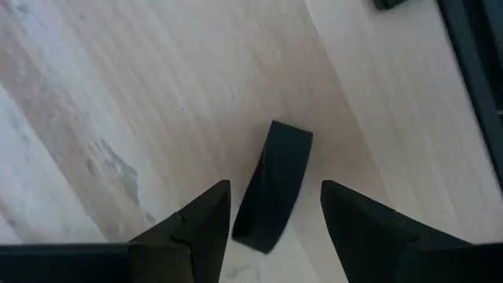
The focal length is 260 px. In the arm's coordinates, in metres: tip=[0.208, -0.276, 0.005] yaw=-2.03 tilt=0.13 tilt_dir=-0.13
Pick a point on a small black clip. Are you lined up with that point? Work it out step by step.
Small black clip: pixel (274, 186)
Spot straight below the gripper: (277, 188)
Error right in the picture ≈ -0.001 m
Error up in the picture ≈ 0.002 m
Picture right, in the arm's axes = (cos(yaw), sin(yaw)) = (cos(-2.03), sin(-2.03)) = (-0.443, -0.896)
Picture up, in the arm's axes = (-sin(yaw), cos(yaw)) = (0.896, -0.443)
Move = error right · picture right + error up · picture up = -0.001 · (-0.443, -0.896) + 0.002 · (0.896, -0.443) = (0.002, 0.000) m
Goal = tip + move = (0.208, -0.276) + (0.002, 0.000) = (0.210, -0.276) m
Length of the move = √(0.002² + 0.000²) = 0.002 m
Lined up (within 0.02 m)? 0.002 < 0.02, so yes
